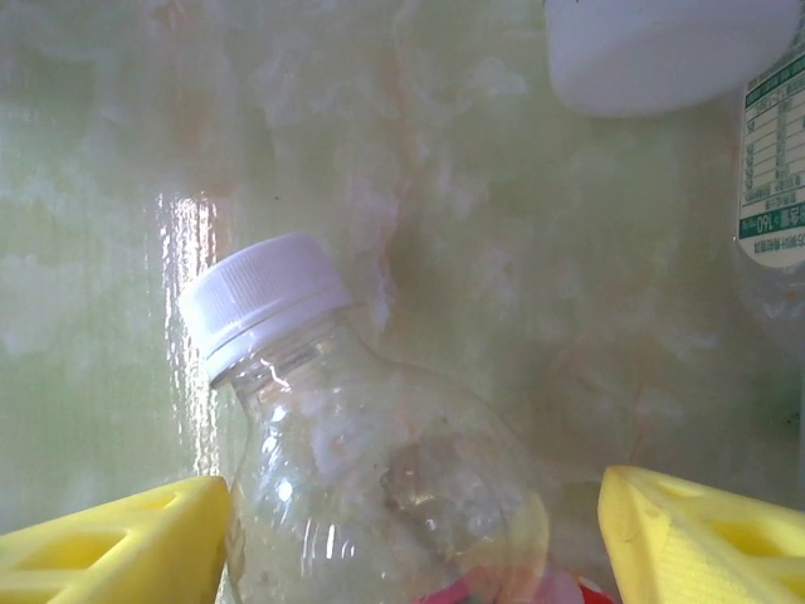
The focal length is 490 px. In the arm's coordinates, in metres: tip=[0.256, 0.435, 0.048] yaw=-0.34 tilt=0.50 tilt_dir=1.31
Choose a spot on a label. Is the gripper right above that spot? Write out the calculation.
Label: at (774, 162)
Where the gripper would land: (419, 455)
Gap right in the image ≈ 0.079 m
Gap up in the image ≈ 0.066 m
Image right, in the arm's axes = (cos(yaw), sin(yaw)) = (cos(-0.34), sin(-0.34)) = (0.943, -0.333)
Image up, in the arm's axes = (-sin(yaw), cos(yaw)) = (0.333, 0.943)
Move = gap right × image right + gap up × image up = 0.079 × (0.943, -0.333) + 0.066 × (0.333, 0.943) = (0.096, 0.036) m
Target = tip + move = (0.256, 0.435) + (0.096, 0.036) = (0.352, 0.471) m
Length of the move = √(0.096² + 0.036²) = 0.103 m
Lined up (within 0.02 m)? 0.103 ≥ 0.02, so no
